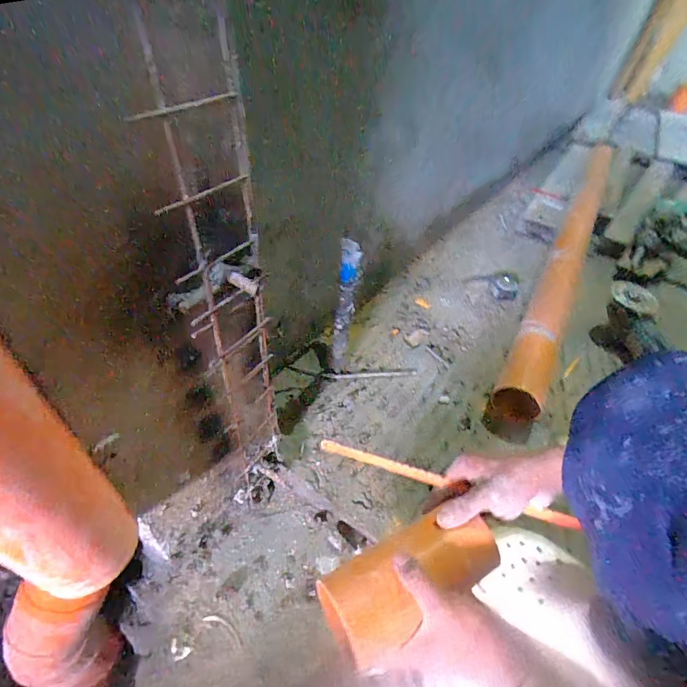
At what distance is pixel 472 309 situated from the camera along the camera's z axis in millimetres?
941

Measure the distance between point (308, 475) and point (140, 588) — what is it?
0.258 m

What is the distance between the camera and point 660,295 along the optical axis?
1.044 m

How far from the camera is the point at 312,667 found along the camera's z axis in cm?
46.4

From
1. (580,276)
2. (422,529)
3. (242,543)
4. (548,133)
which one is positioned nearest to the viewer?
(422,529)

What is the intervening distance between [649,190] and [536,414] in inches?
49.00

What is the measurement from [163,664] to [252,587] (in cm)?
12.2

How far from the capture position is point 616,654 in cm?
39.4

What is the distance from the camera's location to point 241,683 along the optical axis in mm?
453

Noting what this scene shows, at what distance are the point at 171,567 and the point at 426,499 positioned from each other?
36.1 centimetres

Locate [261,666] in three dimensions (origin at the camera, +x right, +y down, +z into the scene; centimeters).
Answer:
(-9.7, 38.0, 46.6)

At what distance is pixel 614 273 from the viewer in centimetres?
104.3

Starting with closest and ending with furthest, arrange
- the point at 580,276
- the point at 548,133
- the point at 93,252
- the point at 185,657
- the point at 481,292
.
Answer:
the point at 93,252, the point at 185,657, the point at 481,292, the point at 580,276, the point at 548,133

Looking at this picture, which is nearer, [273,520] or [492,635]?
[492,635]

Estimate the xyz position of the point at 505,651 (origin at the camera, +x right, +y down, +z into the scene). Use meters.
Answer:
(0.130, 0.246, 0.316)

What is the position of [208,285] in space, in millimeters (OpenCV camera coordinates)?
(-115, -50, 339)

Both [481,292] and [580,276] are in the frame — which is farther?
[580,276]

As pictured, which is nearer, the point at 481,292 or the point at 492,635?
the point at 492,635

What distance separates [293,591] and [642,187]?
1741 mm

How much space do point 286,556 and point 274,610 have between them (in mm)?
64

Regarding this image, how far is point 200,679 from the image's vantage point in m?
0.459

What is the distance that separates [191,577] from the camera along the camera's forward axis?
20.73 inches

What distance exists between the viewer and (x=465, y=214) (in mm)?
1282
